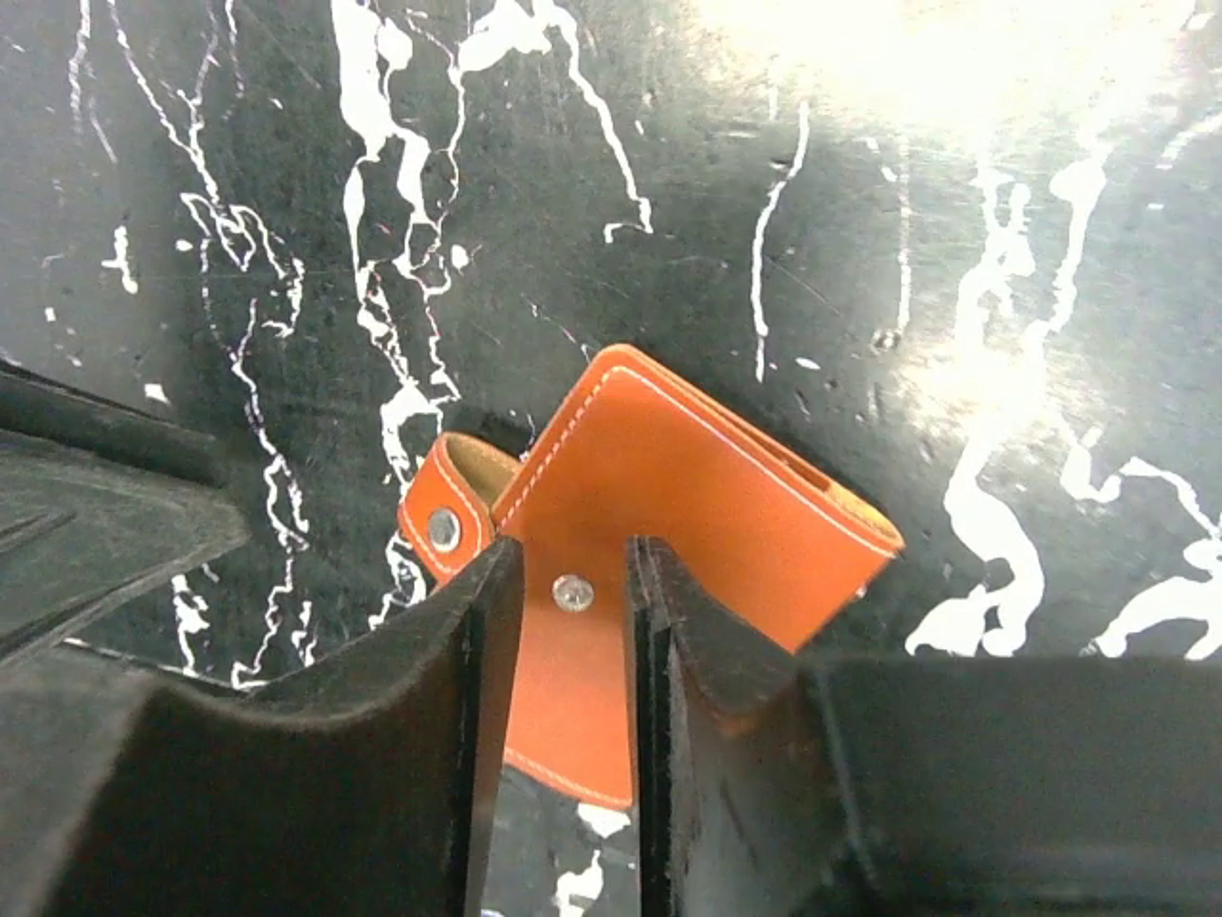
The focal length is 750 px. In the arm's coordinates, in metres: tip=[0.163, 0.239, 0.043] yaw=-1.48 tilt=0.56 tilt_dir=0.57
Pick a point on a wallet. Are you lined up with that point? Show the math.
Wallet: pixel (638, 457)
Going straight down, the gripper lands at: (584, 529)
Error right in the picture ≈ 0.010 m
Error up in the picture ≈ 0.016 m
Picture right, in the arm's axes = (cos(yaw), sin(yaw)) = (cos(-1.48), sin(-1.48)) = (0.091, -0.996)
Picture up, in the arm's axes = (-sin(yaw), cos(yaw)) = (0.996, 0.091)
Move = error right * picture right + error up * picture up = 0.010 * (0.091, -0.996) + 0.016 * (0.996, 0.091) = (0.017, -0.009) m
Goal = tip + move = (0.163, 0.239) + (0.017, -0.009) = (0.180, 0.230) m
Length of the move = sqrt(0.017^2 + (-0.009)^2) = 0.019 m
Lined up (within 0.02 m)? 0.019 < 0.02, so yes
